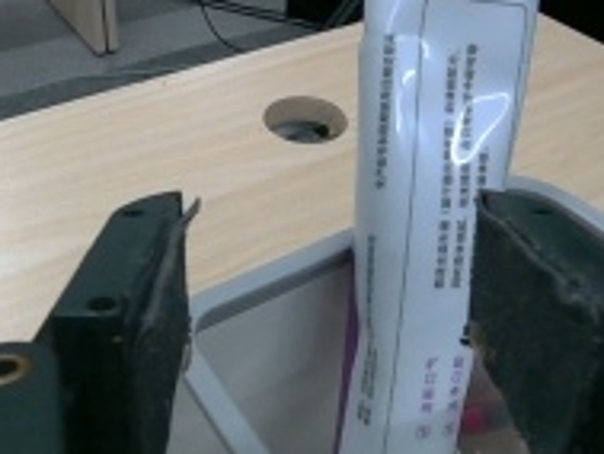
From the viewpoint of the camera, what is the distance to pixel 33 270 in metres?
0.306

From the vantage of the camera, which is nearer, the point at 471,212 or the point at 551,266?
the point at 551,266

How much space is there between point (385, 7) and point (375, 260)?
56 millimetres

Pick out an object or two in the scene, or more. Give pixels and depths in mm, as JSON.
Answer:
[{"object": "tube", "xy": [439, 132], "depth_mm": 153}]

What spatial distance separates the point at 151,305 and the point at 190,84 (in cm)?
36.9

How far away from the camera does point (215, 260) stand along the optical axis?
1.060ft

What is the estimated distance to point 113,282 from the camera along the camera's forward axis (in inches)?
3.09

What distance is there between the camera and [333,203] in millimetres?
363

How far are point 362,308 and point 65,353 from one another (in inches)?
4.01

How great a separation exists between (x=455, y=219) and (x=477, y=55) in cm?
3.6

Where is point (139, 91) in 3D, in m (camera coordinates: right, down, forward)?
(-0.101, -0.084, 0.420)

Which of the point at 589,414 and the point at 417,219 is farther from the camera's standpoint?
the point at 417,219

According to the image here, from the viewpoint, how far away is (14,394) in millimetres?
63

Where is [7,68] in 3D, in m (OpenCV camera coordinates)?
(-0.697, -0.375, 1.601)

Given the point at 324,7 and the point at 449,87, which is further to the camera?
the point at 324,7

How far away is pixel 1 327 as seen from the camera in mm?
281

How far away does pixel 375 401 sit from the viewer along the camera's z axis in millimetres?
167

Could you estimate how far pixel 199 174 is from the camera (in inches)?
14.49
